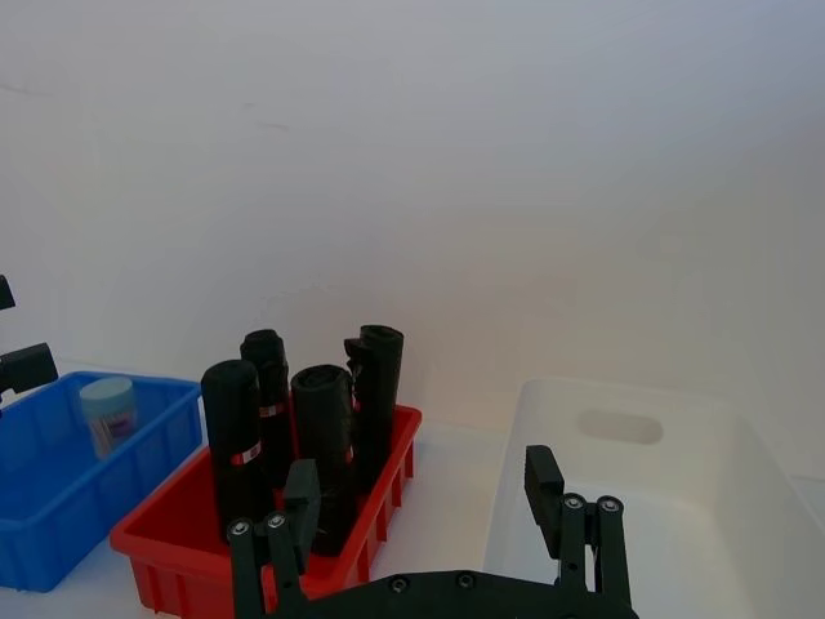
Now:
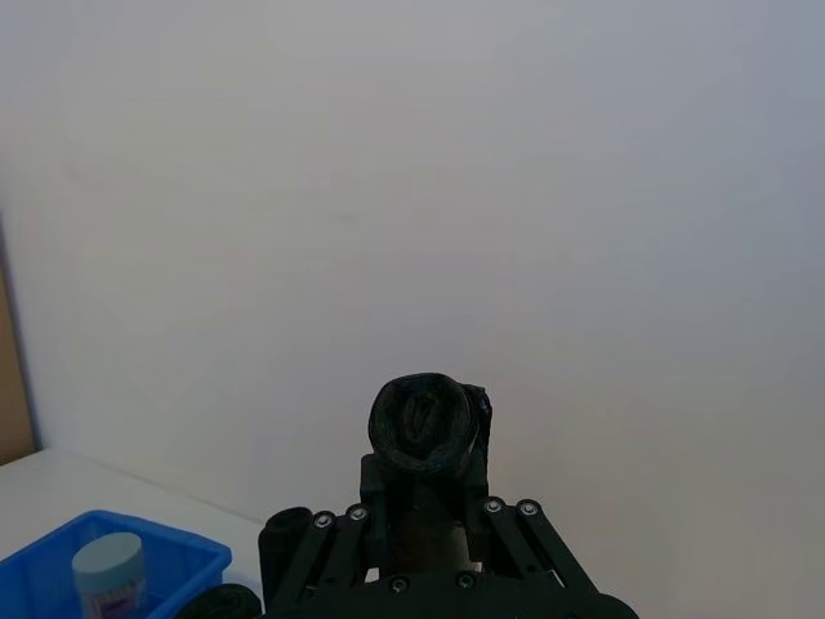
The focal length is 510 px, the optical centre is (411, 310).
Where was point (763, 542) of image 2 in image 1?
[555, 329]
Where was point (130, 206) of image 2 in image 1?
[66, 116]
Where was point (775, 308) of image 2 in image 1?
[559, 183]
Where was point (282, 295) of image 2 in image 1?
[223, 192]
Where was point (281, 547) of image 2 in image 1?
[259, 345]
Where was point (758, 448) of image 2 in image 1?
[552, 271]
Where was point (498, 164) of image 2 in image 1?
[390, 87]
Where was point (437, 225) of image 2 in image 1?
[347, 132]
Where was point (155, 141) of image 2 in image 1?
[89, 56]
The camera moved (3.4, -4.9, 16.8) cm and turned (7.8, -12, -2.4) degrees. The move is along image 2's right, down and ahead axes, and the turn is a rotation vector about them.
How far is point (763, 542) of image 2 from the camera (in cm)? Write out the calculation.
Same point in image 1: (555, 329)
Lens distortion: small
With the camera's turn undone = (555, 329) rotated by (-7.8, 12, 2.4) degrees = (681, 414)
Disparity in y = 414 - 542 = -128 px
Pixels from centre = 414 - 310 = 104 px
Depth = (focal length · move down - pixels from centre · move ahead) / disparity = (510 · (-4.9) - 104 · 16.8) / (-128) = (-2499 - 1747.2) / (-128) = -4246.2 / (-128) = 33.2 cm
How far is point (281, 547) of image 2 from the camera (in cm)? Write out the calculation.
Same point in image 1: (259, 345)
Lens distortion: small
With the camera's turn undone = (259, 345) rotated by (-7.8, 12, 2.4) degrees = (366, 409)
Disparity in y = 409 - 547 = -138 px
Pixels from centre = 409 - 310 = 99 px
Depth = (focal length · move down - pixels from centre · move ahead) / disparity = (510 · (-4.9) - 99 · 16.8) / (-138) = (-2499 - 1663.2) / (-138) = -4162.2 / (-138) = 30.2 cm
